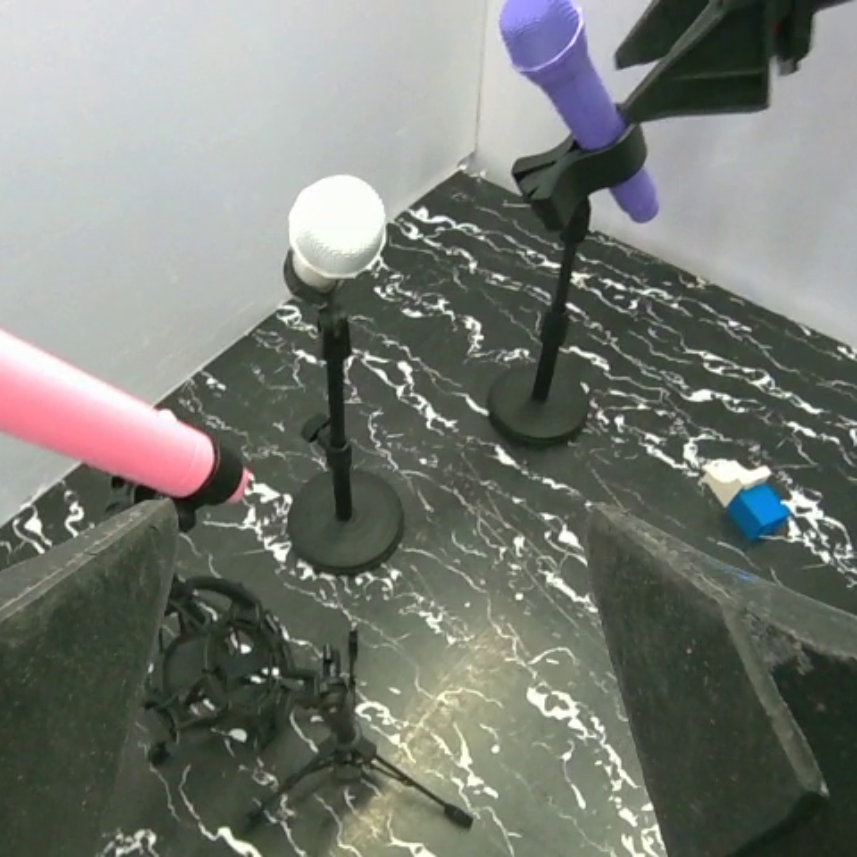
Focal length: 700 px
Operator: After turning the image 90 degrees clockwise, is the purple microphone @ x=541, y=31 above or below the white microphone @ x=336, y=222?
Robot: below
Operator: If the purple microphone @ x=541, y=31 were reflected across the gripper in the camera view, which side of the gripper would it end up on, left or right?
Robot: left
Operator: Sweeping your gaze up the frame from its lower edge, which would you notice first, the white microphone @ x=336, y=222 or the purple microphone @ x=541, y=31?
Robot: the white microphone
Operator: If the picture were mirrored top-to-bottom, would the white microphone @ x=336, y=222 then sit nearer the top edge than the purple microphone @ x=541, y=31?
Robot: yes
